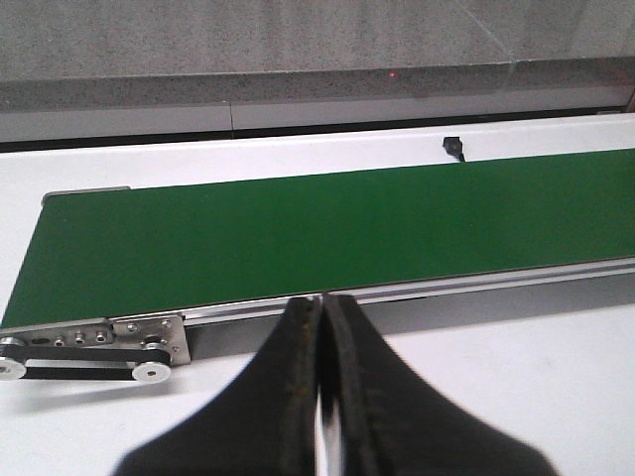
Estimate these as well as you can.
Would you say the surface at (106, 274) sits under 0.3 m away from the camera? Return JSON. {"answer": false}
Estimate the distance from the camera to the surface at (158, 372). Give it in m. Return JSON. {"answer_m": 0.368}
Would you say the surface at (312, 303) is behind the surface at (533, 170), depth-wise, from the camera's view? Return JSON. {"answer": false}
Distance of the surface at (413, 296) from the lens? Give it in m. Return JSON. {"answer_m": 0.404}
Kindly provide the distance between the surface at (312, 303) and the surface at (158, 372). Give it in m. Return JSON. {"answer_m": 0.297}
How far does the surface at (471, 65) lie from the point of view of this shot? Give it in m. Return JSON. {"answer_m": 0.628}
Give me the depth of the surface at (523, 102). Give it in m. Return JSON. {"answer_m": 0.697}
